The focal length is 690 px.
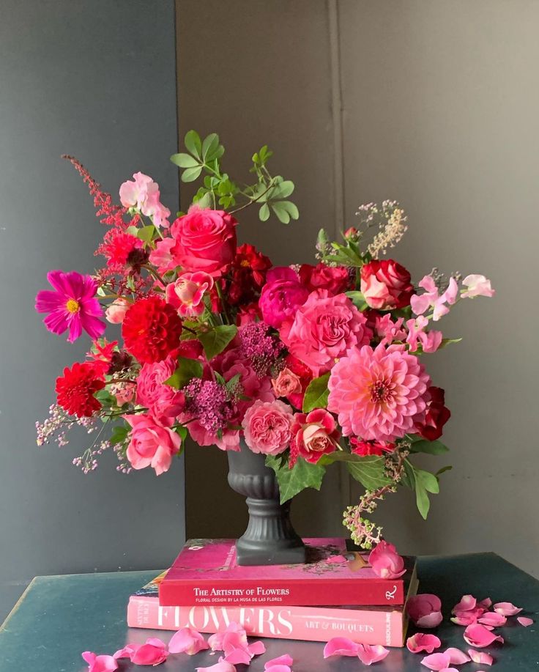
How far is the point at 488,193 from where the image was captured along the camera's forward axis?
1746 mm

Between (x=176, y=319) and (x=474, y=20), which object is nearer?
(x=176, y=319)

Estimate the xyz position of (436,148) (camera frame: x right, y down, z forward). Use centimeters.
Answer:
(42, -47, 174)

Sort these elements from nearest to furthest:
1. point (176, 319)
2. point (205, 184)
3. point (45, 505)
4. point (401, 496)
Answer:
point (176, 319) < point (205, 184) < point (45, 505) < point (401, 496)

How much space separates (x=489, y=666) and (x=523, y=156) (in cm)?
129

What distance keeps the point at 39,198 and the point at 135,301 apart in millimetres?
461

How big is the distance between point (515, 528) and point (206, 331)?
120 centimetres

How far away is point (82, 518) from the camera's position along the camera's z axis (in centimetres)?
128

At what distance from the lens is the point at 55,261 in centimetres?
128

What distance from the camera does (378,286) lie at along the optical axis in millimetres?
863

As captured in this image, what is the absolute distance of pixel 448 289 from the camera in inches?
33.1

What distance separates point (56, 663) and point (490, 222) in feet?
4.54

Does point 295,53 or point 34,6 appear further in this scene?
point 295,53

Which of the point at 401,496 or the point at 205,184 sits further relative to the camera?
the point at 401,496

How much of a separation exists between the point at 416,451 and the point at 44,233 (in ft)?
2.56

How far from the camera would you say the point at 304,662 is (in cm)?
88

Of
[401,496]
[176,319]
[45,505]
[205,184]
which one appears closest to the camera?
[176,319]

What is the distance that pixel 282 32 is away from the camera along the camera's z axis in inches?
68.1

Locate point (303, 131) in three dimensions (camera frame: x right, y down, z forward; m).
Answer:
(0.08, -0.51, 1.73)

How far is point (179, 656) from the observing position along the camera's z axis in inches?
35.8

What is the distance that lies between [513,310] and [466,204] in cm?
29

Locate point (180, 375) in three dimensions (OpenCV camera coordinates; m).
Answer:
(-0.12, 0.05, 0.90)

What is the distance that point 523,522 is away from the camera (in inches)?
69.3
